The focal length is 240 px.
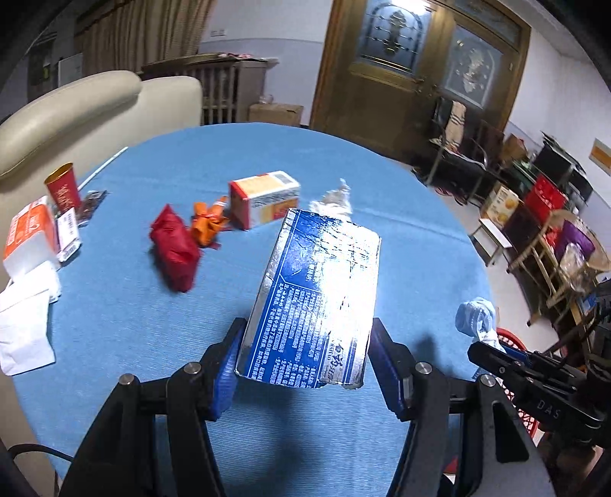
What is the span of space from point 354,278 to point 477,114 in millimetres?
2982

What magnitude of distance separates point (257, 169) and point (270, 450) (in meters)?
0.423

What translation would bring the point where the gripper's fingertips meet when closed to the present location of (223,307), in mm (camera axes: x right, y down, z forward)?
(-77, 10, 82)

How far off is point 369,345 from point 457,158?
2.279 m

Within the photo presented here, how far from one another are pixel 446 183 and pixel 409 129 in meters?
0.758

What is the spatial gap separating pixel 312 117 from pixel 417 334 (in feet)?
8.570

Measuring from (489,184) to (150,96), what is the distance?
9.995 ft

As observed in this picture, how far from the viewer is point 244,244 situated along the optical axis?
27.2 centimetres

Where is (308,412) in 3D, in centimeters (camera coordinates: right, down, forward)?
(0.3, 12.1, 15.9)

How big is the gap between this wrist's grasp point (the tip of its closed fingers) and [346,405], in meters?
0.098

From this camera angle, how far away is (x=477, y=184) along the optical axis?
1811 millimetres

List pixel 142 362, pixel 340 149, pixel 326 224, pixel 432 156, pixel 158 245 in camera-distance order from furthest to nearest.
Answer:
pixel 432 156
pixel 340 149
pixel 158 245
pixel 142 362
pixel 326 224

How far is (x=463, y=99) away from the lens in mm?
1671

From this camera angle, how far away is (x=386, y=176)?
481mm

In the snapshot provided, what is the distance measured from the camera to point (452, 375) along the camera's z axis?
0.190 meters

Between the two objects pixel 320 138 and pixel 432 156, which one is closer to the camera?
pixel 320 138

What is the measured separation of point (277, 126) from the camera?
63.2 centimetres

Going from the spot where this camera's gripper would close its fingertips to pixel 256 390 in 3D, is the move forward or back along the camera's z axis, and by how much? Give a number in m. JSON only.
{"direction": "forward", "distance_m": 0.035}

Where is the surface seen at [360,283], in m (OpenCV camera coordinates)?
(0.027, 0.011, 0.110)

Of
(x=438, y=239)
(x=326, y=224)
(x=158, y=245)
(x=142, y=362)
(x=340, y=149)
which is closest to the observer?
(x=326, y=224)

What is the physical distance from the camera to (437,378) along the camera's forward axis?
63 millimetres

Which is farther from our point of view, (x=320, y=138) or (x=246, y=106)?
(x=246, y=106)

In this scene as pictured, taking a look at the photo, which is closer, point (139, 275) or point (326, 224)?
point (326, 224)

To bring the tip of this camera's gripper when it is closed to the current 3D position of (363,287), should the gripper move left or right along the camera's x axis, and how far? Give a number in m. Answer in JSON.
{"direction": "right", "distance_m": 0.028}

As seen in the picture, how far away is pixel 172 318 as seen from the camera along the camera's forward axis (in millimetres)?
194

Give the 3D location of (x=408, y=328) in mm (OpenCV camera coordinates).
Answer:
(110, 72, 225)

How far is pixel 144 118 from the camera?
0.493 metres
